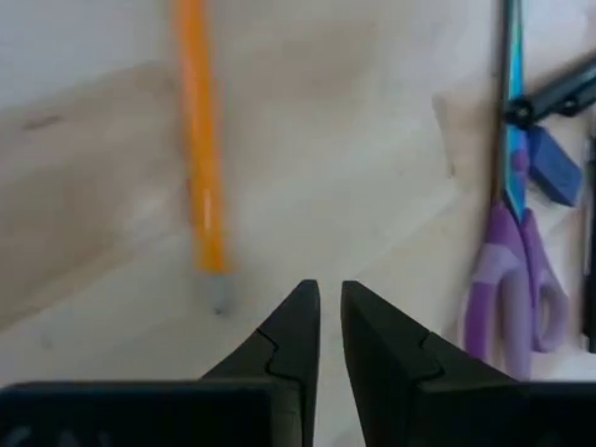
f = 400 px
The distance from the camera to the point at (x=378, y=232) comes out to 146 millimetres.
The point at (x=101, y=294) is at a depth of 100 millimetres.
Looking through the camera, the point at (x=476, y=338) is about 166 millimetres away.
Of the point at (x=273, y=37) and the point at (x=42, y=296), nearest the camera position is the point at (x=42, y=296).
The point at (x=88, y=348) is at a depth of 99 millimetres.
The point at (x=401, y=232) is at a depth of 152 millimetres.
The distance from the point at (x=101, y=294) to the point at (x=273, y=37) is 88 millimetres.
